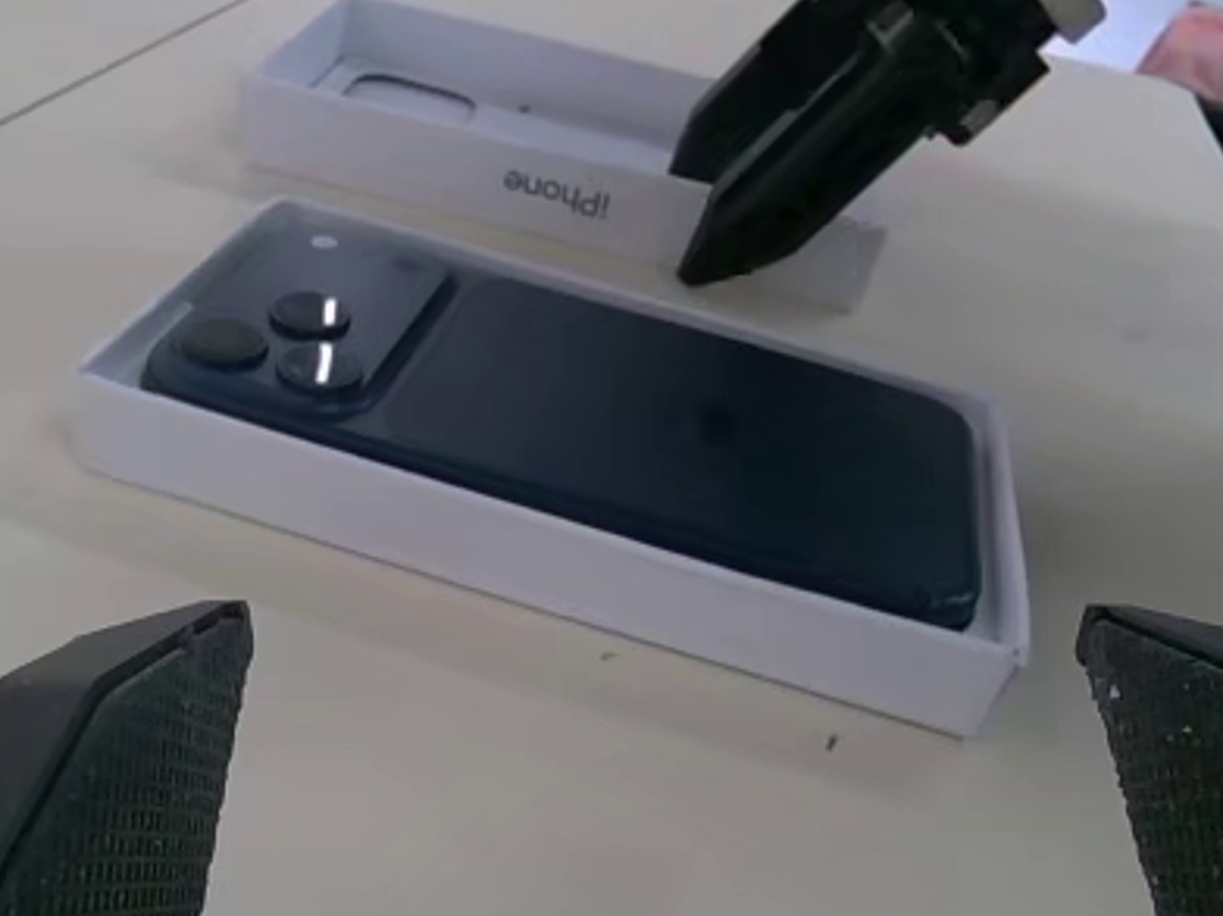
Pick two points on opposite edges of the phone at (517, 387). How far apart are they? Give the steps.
True size: about 15.6 cm
Endpoints: (196, 289), (977, 528)
Size in pixels = sqrt((977 - 196)^2 + (528 - 289)^2) = 817 px
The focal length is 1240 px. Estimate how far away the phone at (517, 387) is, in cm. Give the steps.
Depth = focal length * true size / size in pixels = 1240 * 15.6 / 817 = 23.7 cm
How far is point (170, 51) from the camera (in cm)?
41.6
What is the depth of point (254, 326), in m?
0.23
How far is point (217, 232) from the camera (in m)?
0.32
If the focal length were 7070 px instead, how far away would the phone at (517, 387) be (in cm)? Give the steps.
Depth = focal length * true size / size in pixels = 7070 * 15.6 / 817 = 135.0 cm
